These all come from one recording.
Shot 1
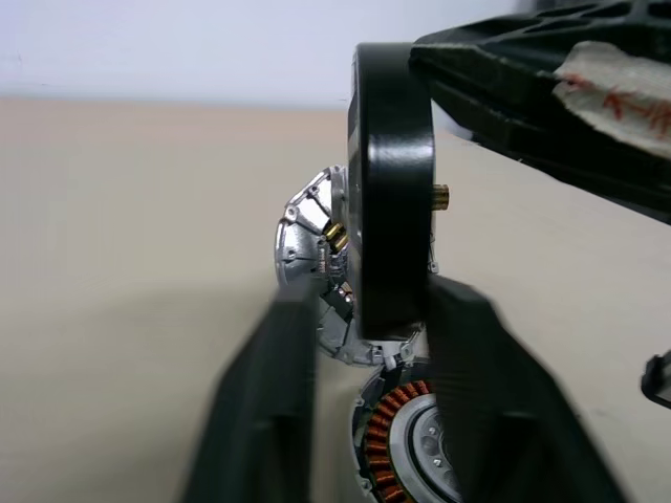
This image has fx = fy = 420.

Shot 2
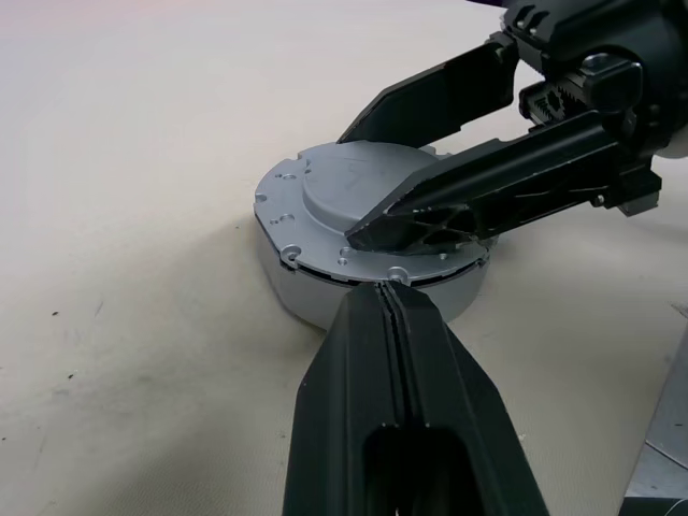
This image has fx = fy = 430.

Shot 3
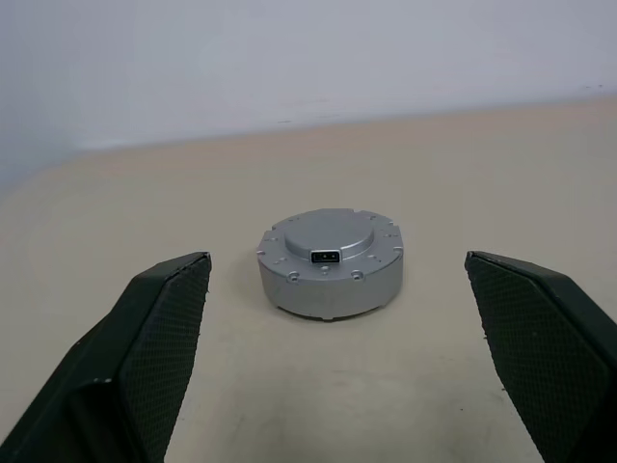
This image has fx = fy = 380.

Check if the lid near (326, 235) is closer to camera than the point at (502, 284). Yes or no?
No.
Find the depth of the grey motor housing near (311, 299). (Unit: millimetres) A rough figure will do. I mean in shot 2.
130 mm.
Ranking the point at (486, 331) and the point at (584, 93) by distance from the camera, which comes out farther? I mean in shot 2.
The point at (486, 331).
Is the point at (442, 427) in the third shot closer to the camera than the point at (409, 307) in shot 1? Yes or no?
No.
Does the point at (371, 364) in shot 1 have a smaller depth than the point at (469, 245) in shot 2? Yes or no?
No.
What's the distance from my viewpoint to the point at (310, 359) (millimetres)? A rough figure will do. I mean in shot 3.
188 mm.
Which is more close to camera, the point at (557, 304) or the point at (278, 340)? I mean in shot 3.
The point at (557, 304).
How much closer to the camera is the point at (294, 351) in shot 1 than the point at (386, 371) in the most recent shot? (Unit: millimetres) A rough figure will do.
105 mm.
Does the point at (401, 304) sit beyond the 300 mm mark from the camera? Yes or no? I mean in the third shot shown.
No.
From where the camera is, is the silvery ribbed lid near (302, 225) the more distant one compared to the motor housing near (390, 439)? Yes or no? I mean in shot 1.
Yes.
